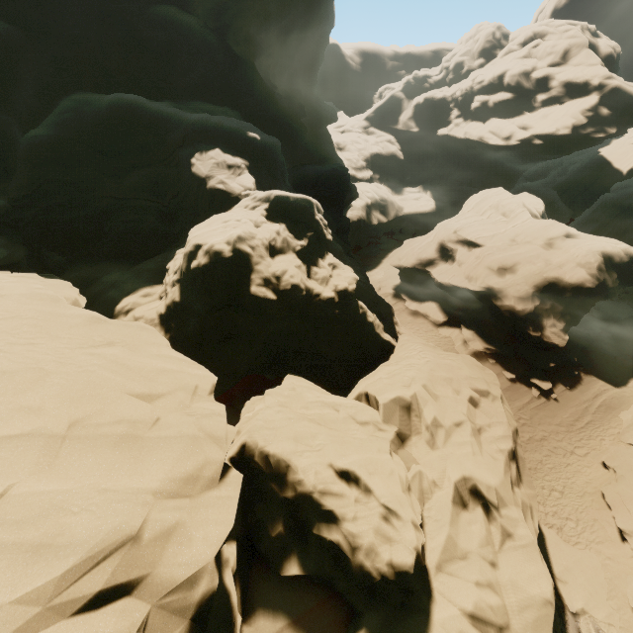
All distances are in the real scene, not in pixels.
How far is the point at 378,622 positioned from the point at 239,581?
347 cm

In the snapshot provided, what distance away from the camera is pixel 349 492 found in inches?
338

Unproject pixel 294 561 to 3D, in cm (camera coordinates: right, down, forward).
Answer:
(-55, 606, 783)

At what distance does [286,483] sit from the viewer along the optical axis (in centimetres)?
842

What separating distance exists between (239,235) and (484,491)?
12.7 metres

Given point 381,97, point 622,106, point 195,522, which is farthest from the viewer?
point 381,97

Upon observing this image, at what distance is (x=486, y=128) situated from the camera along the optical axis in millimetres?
39438

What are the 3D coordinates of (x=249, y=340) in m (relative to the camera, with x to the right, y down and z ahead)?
(-3.35, 1.21, 15.87)

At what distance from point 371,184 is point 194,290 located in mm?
37114

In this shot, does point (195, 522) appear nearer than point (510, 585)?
Yes

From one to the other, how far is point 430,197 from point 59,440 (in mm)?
49233

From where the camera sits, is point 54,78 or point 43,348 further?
point 54,78

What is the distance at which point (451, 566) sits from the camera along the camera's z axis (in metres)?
8.91

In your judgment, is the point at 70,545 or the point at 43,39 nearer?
the point at 70,545

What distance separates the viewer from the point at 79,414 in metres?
6.68

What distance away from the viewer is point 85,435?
6477 mm

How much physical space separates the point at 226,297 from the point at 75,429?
693cm

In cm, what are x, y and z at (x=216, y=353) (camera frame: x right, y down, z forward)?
(-463, 171, 1459)

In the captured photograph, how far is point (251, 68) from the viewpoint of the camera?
28266 mm

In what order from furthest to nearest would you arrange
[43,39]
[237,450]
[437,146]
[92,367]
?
[437,146] > [43,39] > [237,450] > [92,367]

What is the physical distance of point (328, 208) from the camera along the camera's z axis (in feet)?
90.7

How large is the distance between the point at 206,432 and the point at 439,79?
65589 millimetres

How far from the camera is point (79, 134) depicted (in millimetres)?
19125
